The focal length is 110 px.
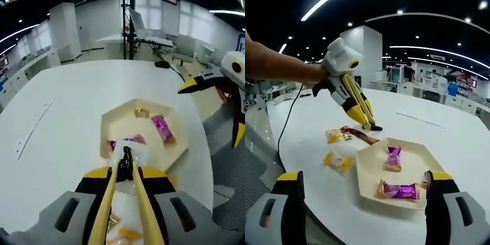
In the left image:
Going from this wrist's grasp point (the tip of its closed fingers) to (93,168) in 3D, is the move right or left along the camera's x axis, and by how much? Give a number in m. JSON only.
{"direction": "left", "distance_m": 0.064}

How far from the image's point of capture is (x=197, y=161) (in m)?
0.208

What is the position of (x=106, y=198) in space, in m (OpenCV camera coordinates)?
(-0.011, 0.050, 0.058)

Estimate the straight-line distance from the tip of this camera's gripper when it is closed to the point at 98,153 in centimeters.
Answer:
13.3

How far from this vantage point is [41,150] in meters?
0.248

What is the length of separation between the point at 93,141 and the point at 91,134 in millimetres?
24

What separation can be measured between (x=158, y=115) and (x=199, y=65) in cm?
399.1

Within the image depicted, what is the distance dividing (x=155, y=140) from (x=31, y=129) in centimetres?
42.7

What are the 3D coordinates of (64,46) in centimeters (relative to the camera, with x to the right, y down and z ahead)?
(-193.4, -249.9, 249.8)

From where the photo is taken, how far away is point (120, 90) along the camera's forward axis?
0.400 metres

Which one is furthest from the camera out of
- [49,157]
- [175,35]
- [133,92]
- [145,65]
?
[175,35]

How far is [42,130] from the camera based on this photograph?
0.294 meters

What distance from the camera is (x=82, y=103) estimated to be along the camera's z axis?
36.4 cm

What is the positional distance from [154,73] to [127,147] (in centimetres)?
46.4

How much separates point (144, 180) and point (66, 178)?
20.9 centimetres

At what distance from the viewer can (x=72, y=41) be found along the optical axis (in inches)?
107.93

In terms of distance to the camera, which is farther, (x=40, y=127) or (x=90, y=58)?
(x=90, y=58)

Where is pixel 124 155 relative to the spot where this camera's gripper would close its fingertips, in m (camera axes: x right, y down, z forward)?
(0.005, -0.002, 0.024)

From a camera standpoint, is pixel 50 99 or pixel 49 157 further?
pixel 50 99

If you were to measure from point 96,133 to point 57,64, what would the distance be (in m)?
3.105

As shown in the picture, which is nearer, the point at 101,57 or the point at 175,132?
the point at 175,132

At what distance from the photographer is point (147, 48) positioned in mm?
1874

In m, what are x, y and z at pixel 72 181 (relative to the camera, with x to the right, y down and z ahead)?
(-0.113, 0.133, 0.199)

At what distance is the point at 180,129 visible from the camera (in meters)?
0.243

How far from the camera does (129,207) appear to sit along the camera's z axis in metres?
0.164

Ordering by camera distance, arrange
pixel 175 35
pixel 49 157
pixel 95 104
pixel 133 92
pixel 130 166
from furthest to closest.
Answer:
1. pixel 175 35
2. pixel 133 92
3. pixel 95 104
4. pixel 49 157
5. pixel 130 166

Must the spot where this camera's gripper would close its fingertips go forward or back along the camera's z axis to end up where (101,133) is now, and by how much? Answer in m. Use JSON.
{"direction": "forward", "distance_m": 0.120}
